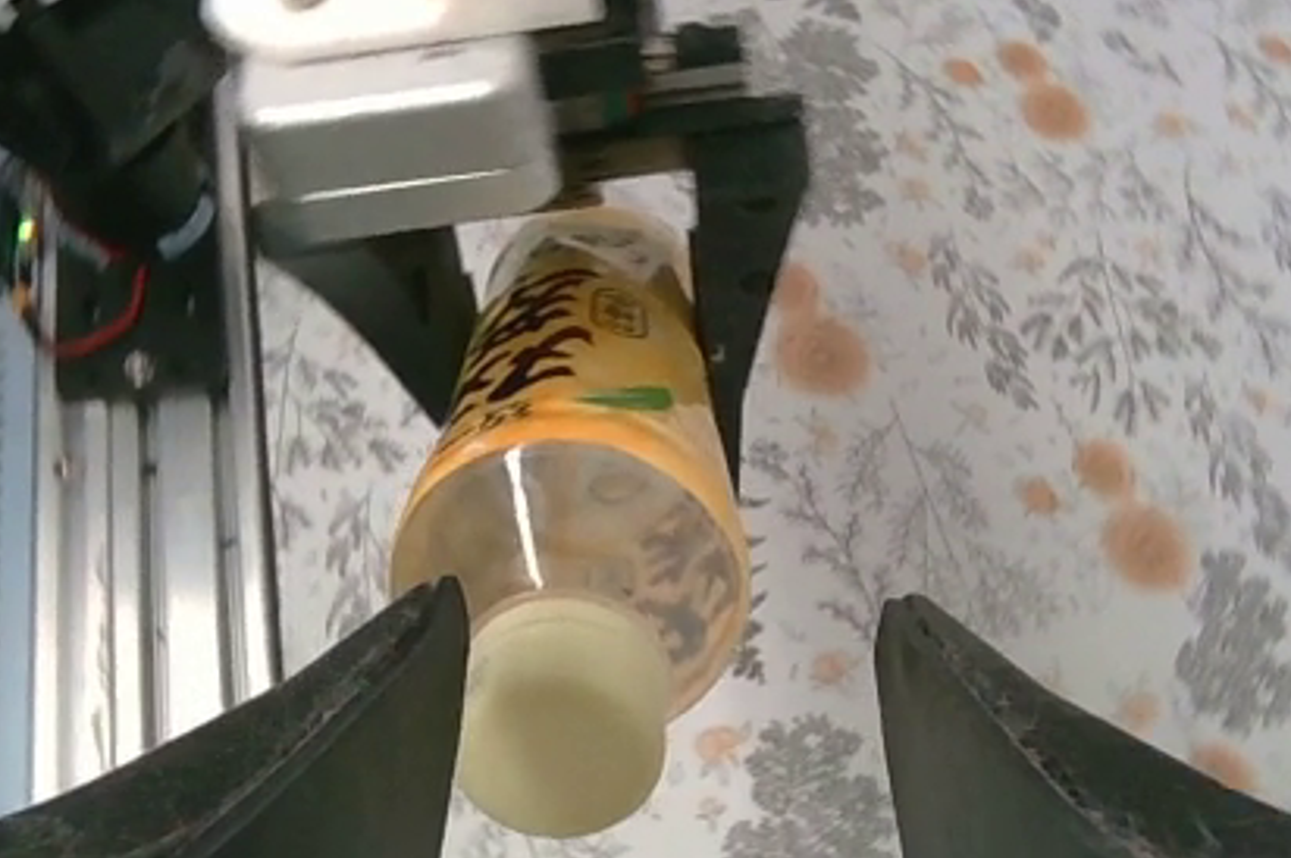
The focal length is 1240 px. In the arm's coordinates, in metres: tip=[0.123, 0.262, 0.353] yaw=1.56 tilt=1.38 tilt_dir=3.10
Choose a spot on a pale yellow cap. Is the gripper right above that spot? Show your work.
Pale yellow cap: at (562, 721)
Going straight down, the gripper lands at: (647, 679)
Gap right in the picture ≈ -0.011 m
Gap up in the picture ≈ -0.006 m
Picture right, in the arm's axes = (cos(yaw), sin(yaw)) = (cos(1.56), sin(1.56)) = (0.011, 1.000)
Picture up, in the arm's axes = (-sin(yaw), cos(yaw)) = (-1.000, 0.011)
Move = gap right * picture right + gap up * picture up = -0.011 * (0.011, 1.000) + (-0.006) * (-1.000, 0.011) = (0.006, -0.011) m
Goal = tip + move = (0.123, 0.262) + (0.006, -0.011) = (0.129, 0.251) m
Length of the move = sqrt(0.006^2 + (-0.011)^2) = 0.013 m
Lined up (within 0.02 m)? 0.013 < 0.02, so yes
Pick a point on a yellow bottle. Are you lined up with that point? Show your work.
Yellow bottle: at (578, 449)
Going straight down, the gripper lands at: (647, 679)
Gap right in the picture ≈ -0.010 m
Gap up in the picture ≈ 0.040 m
Picture right, in the arm's axes = (cos(yaw), sin(yaw)) = (cos(1.56), sin(1.56)) = (0.011, 1.000)
Picture up, in the arm's axes = (-sin(yaw), cos(yaw)) = (-1.000, 0.011)
Move = gap right * picture right + gap up * picture up = -0.010 * (0.011, 1.000) + 0.040 * (-1.000, 0.011) = (-0.040, -0.010) m
Goal = tip + move = (0.123, 0.262) + (-0.040, -0.010) = (0.083, 0.252) m
Length of the move = sqrt((-0.040)^2 + (-0.010)^2) = 0.041 m
Lined up (within 0.02 m)? 0.041 >= 0.02, so no
